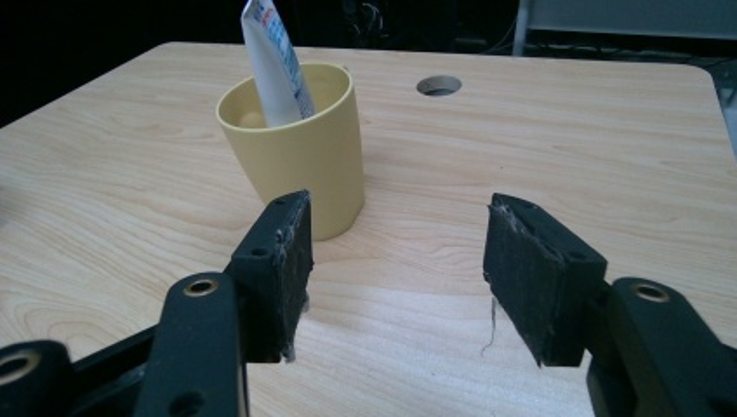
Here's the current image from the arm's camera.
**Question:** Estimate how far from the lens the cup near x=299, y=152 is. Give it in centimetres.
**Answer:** 21.4 centimetres

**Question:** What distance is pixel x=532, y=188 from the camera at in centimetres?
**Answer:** 28.4 centimetres

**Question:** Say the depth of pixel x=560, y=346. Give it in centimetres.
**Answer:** 7.4 centimetres

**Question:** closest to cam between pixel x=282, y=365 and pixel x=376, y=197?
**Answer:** pixel x=282, y=365

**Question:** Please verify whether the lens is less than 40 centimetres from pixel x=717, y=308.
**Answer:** yes

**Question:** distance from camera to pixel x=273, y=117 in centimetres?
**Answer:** 20.9 centimetres

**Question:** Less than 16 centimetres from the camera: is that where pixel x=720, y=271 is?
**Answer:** no

